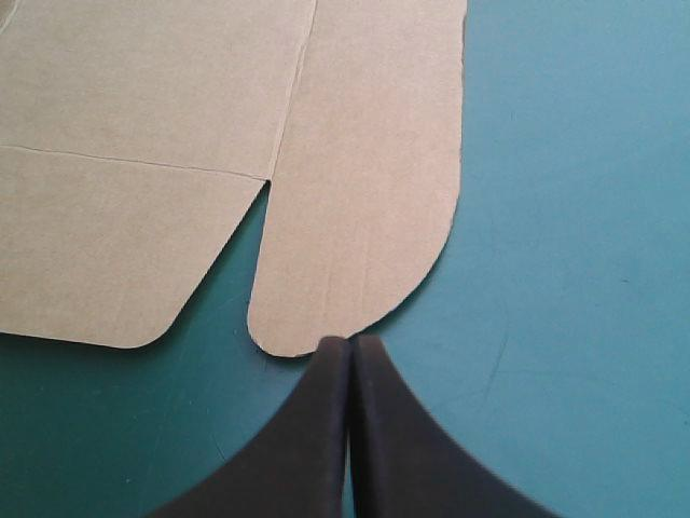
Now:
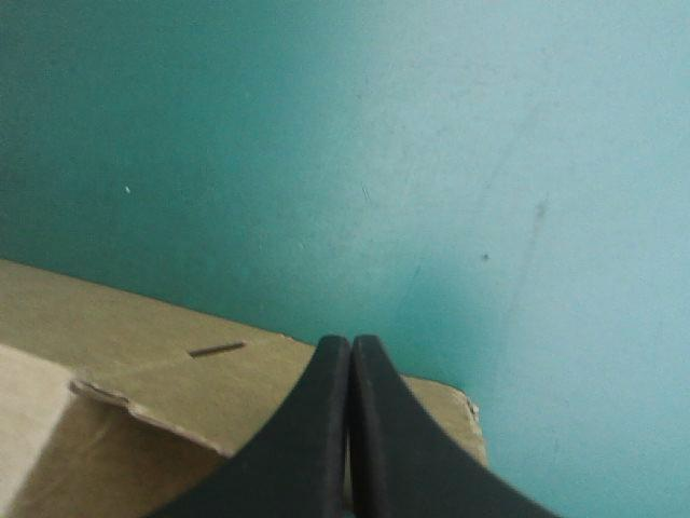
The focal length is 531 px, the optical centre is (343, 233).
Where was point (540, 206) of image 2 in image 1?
out of view
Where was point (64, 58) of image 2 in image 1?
out of view
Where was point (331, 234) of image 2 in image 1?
out of view
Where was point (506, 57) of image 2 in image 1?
out of view
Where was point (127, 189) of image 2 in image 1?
out of view
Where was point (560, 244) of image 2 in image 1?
out of view
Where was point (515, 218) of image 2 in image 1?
out of view
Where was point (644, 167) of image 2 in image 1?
out of view
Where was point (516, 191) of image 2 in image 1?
out of view
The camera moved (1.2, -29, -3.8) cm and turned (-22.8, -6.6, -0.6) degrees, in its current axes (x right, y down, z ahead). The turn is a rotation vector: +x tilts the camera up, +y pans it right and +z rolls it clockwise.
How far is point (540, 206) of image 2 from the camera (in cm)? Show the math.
In image 1: out of view, so can't triangulate
Depth by eye ~ 28.9 cm
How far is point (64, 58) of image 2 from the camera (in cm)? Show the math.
In image 1: out of view, so can't triangulate
Depth by eye ~ 34.2 cm
